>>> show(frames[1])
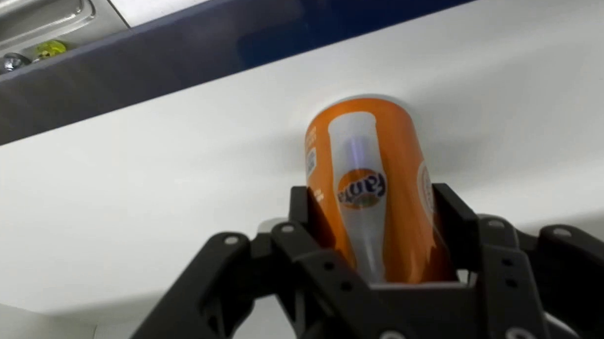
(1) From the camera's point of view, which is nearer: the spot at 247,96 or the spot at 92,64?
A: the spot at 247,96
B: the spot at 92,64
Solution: A: the spot at 247,96
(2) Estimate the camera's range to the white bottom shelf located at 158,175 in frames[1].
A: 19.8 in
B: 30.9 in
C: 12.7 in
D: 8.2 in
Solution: D: 8.2 in
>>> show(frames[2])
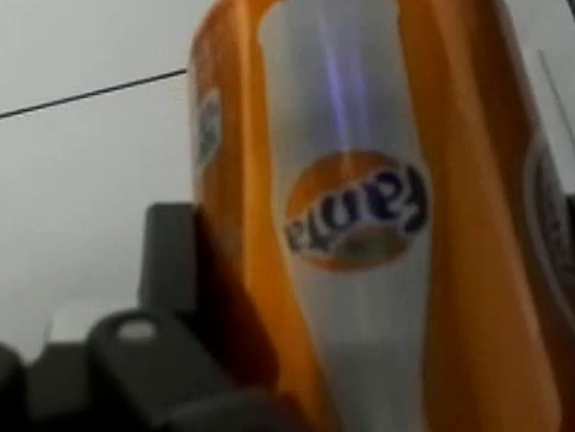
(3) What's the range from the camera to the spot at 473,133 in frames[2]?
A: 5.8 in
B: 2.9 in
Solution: A: 5.8 in
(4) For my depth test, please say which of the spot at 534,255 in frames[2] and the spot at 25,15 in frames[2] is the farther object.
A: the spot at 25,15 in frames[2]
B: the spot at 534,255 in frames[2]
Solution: A: the spot at 25,15 in frames[2]
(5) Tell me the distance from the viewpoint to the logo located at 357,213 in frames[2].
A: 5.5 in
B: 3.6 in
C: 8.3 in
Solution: A: 5.5 in
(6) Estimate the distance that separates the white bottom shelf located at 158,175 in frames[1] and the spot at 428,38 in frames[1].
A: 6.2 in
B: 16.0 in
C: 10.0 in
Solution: A: 6.2 in
